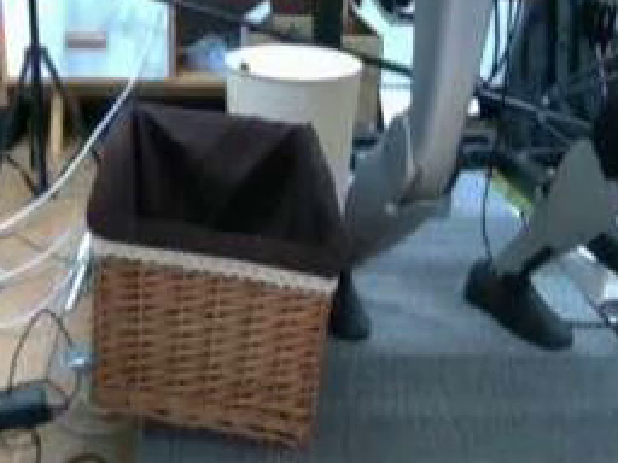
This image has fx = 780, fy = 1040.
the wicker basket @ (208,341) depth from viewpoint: 96.1 cm
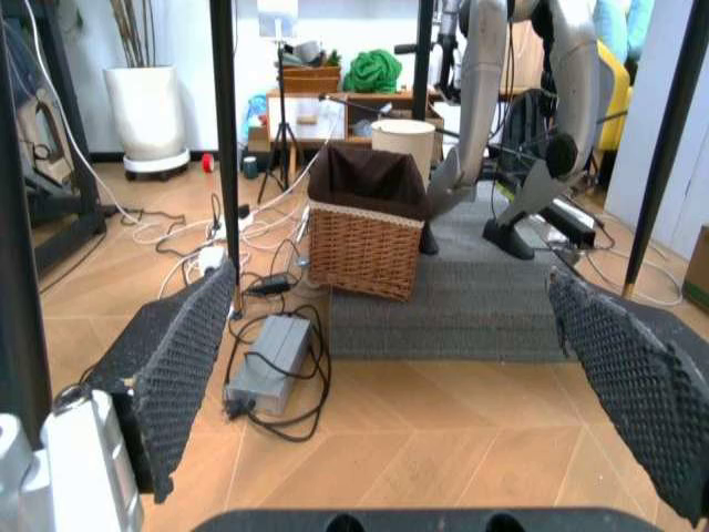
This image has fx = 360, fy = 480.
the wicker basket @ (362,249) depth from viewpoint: 94.5 cm
